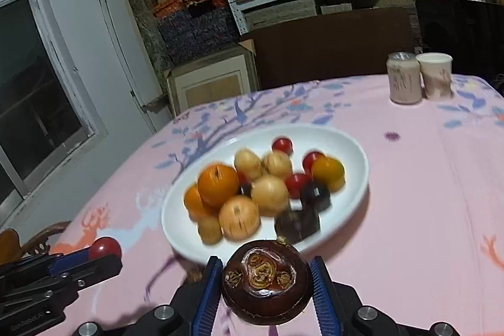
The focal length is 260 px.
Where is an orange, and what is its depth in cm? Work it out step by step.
Pixel: (218, 180)
Endpoints: (200, 196), (235, 169)
Apparent span = √((235 - 200)² + (196 - 169)²) = 44 px
True span ≈ 4.8 cm
Distance = focal length · true span / apparent span = 260 · 4.8 / 44 = 28.4 cm
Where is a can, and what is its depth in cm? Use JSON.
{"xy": [401, 64], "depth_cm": 38.1}
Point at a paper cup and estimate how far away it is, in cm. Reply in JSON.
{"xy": [435, 64], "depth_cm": 35.5}
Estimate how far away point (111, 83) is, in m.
1.256
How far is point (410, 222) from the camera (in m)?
0.237
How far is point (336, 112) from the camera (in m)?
0.469
